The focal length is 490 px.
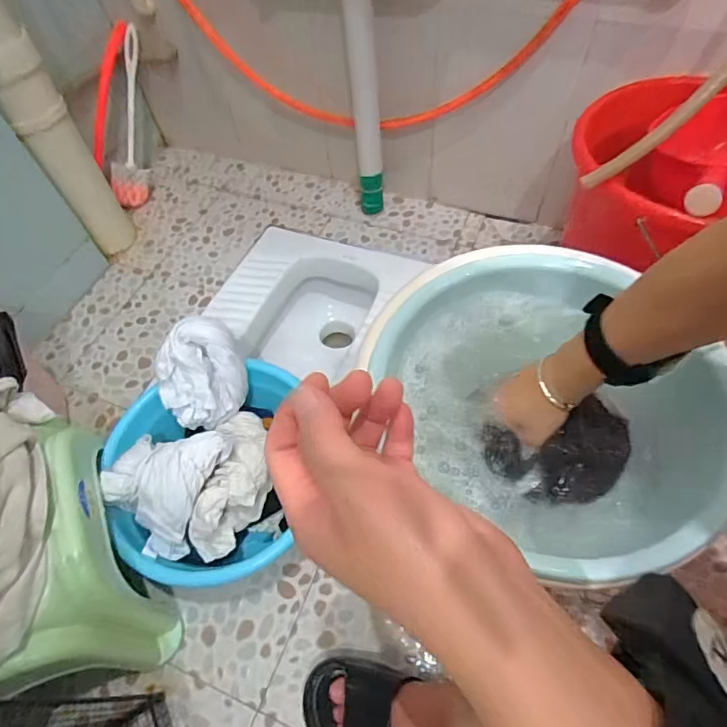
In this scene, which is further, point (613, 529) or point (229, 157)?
point (229, 157)

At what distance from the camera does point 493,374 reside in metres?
0.53

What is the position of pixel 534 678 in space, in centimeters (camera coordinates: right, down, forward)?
(5.4, 9.9, 15.4)

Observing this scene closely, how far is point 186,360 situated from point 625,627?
627 millimetres

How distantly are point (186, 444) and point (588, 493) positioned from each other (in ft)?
1.60

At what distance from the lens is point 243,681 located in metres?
0.65

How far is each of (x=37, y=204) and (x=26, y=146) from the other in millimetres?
99

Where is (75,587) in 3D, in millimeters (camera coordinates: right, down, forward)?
(-318, 247, 539)

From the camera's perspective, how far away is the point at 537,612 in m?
0.17

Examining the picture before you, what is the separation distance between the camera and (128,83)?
1095mm

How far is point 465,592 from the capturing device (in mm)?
160

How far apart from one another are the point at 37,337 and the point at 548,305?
38.33 inches

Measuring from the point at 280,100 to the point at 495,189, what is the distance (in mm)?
512

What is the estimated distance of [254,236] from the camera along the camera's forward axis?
114.9cm

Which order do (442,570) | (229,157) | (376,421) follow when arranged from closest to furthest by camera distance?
(442,570) < (376,421) < (229,157)

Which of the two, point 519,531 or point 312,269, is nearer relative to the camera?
point 519,531

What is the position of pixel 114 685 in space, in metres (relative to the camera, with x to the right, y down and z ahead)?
(-0.331, 0.428, 0.651)

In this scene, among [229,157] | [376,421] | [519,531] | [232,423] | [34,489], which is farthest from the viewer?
[229,157]

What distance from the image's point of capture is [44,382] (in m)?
0.91

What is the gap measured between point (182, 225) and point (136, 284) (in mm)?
195

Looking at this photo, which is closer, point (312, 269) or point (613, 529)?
point (613, 529)

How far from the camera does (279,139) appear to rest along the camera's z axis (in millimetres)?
1136

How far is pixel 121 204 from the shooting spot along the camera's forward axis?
112.8 centimetres
